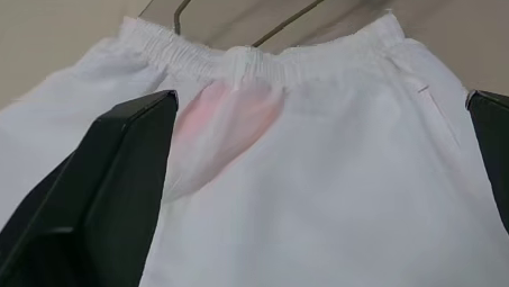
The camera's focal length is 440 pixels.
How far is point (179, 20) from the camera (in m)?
0.452
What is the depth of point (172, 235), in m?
0.273
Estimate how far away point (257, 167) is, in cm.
29.4
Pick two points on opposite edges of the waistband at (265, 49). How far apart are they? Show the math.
True size: about 22.5 cm
Opposite edges: (137, 52), (389, 48)
Size in pixels = sqrt((389 - 137)^2 + (52 - 48)^2) = 252 px
